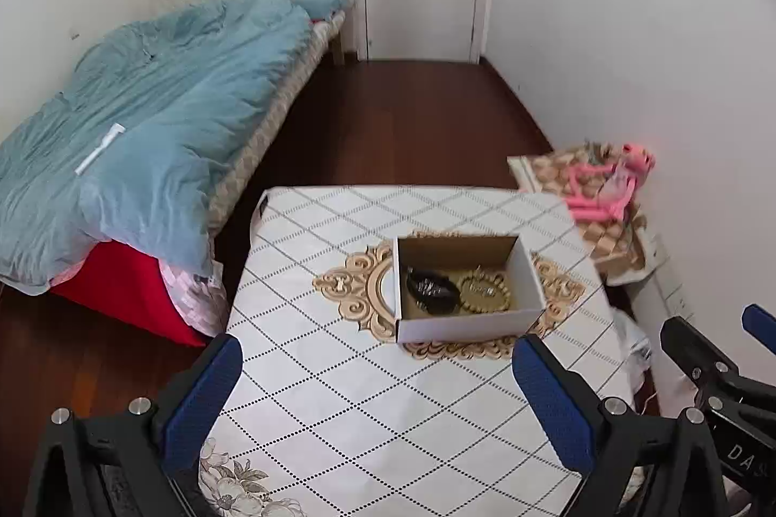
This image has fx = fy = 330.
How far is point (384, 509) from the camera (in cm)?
27.1
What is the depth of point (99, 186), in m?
0.388
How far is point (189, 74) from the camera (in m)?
0.791
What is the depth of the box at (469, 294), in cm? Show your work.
Actual size ≈ 14.2 cm
Edges: (468, 235), (470, 342)
Size in the image = √((470 − 468)² + (342 − 235)²) = 107 px
Depth = focal length × actual size ÷ size in the image = 330 × 14.2 ÷ 107 = 43.8 cm
